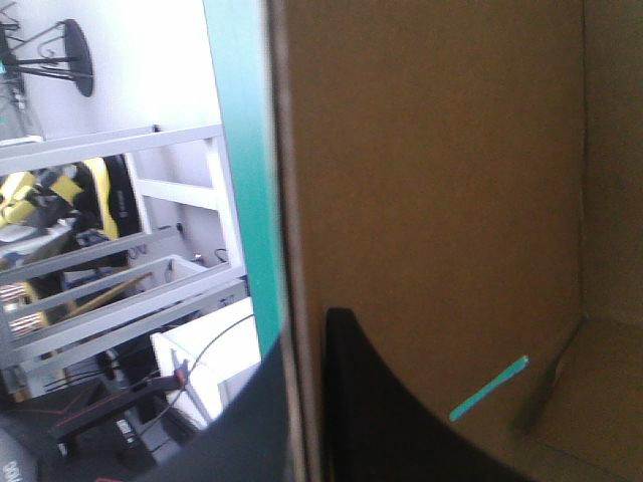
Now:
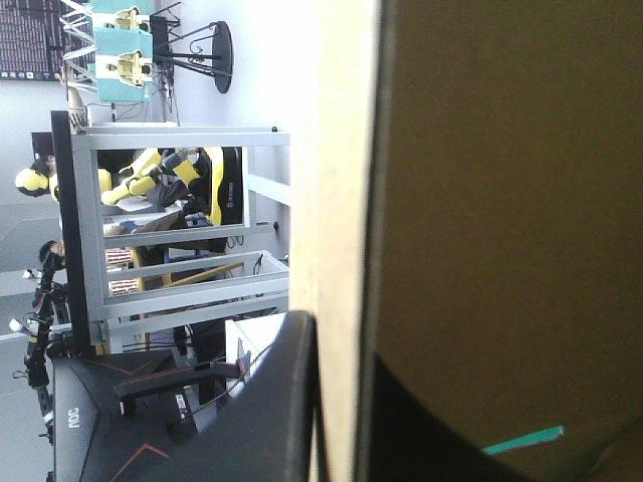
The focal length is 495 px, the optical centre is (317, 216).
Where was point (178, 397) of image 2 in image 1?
[120, 423]
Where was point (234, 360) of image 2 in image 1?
[171, 372]
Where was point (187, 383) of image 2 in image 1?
[126, 407]
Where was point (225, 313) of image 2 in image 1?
[147, 328]
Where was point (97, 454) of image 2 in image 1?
out of view
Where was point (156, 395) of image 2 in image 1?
[96, 427]
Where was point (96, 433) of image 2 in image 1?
out of view
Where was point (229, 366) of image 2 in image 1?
[167, 378]
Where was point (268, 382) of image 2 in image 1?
on the gripper
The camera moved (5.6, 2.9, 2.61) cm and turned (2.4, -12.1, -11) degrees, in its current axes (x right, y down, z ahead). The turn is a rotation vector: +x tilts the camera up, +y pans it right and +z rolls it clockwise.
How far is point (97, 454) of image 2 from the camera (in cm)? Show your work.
In image 1: out of view, so can't triangulate
Depth by eye ≈ 141.9 cm
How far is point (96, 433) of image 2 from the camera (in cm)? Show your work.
In image 1: out of view, so can't triangulate
Depth by eye ≈ 148.4 cm
